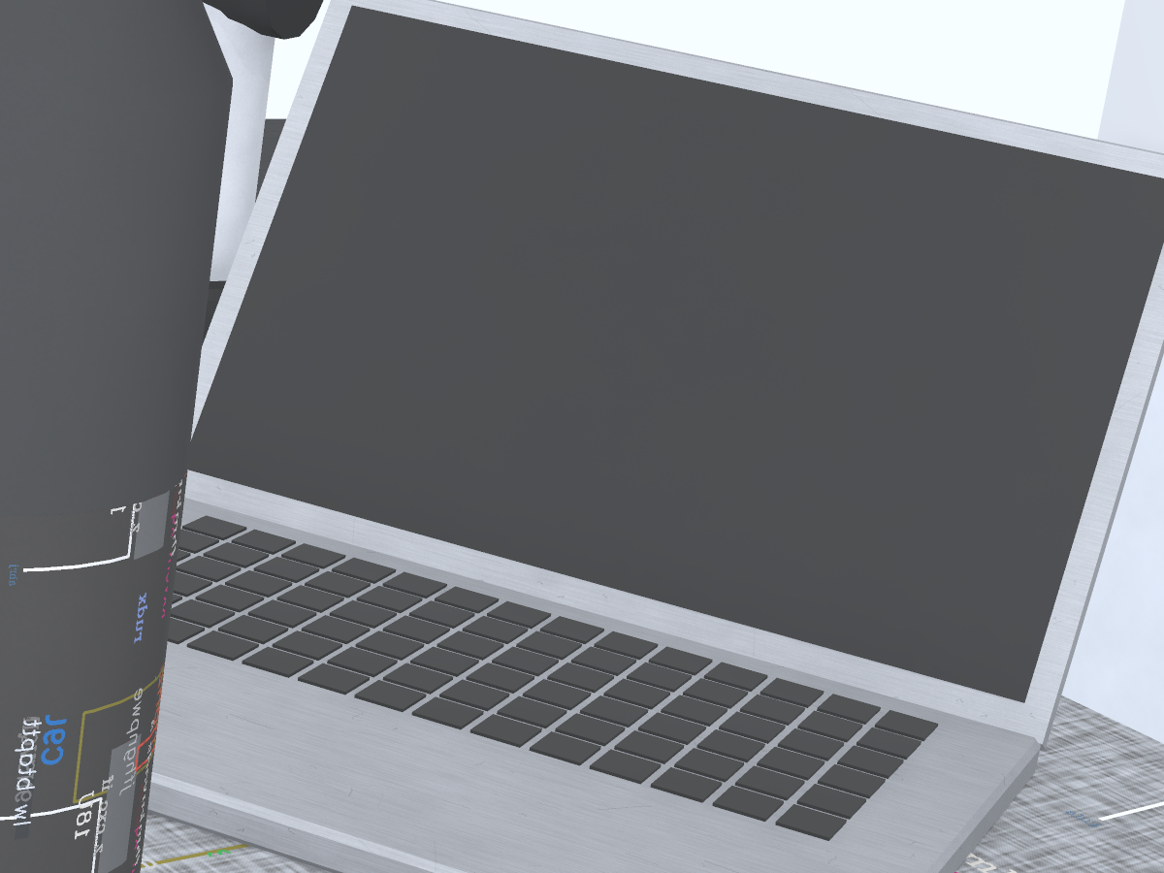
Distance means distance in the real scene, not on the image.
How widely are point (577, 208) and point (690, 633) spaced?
0.158 meters

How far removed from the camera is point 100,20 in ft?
1.719

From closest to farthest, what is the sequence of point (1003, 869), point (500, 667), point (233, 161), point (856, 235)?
1. point (1003, 869)
2. point (500, 667)
3. point (856, 235)
4. point (233, 161)

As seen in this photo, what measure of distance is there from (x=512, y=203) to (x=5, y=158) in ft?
1.678

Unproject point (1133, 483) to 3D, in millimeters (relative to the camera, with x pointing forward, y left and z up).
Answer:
(2845, -534, -46)

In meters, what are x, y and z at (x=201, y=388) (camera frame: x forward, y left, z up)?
(1.033, 0.134, 0.017)

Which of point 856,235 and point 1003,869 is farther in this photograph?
point 856,235

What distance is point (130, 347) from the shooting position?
54.2 cm

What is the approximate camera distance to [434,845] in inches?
30.47

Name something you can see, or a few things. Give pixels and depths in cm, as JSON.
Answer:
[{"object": "laptop", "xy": [645, 462], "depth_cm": 98.1}]

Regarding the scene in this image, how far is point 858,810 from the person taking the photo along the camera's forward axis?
841mm

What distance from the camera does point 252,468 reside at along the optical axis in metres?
1.018

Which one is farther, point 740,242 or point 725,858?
point 740,242

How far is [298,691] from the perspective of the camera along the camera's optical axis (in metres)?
0.864

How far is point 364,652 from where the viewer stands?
0.901 m

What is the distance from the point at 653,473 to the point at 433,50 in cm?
18.2

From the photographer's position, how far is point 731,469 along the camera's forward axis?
97.2 cm

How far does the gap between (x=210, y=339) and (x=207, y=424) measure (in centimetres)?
3.2
